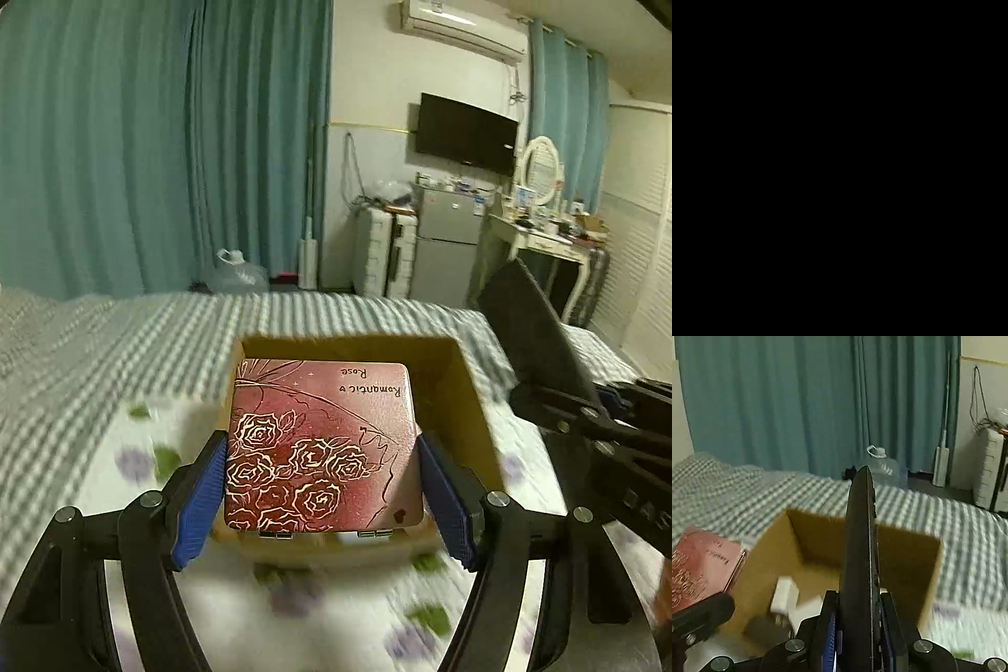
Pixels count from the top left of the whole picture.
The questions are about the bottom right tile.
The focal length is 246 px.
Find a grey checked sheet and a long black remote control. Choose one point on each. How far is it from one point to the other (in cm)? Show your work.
Grey checked sheet: pixel (997, 539), depth ≈ 40.2 cm
Long black remote control: pixel (860, 586), depth ≈ 10.8 cm
Gap in the image plane ≈ 25.9 cm
Depth gap = 40.2 - 10.8 = 29.4 cm
Distance = √(gap in the image plane² + depth gap²) = √(25.9² + 29.4²) = 39.2 cm
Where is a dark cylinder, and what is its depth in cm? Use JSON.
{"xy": [767, 628], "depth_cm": 29.1}
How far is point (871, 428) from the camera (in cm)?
214.3
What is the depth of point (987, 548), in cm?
39.1
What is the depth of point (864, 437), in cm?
217.7
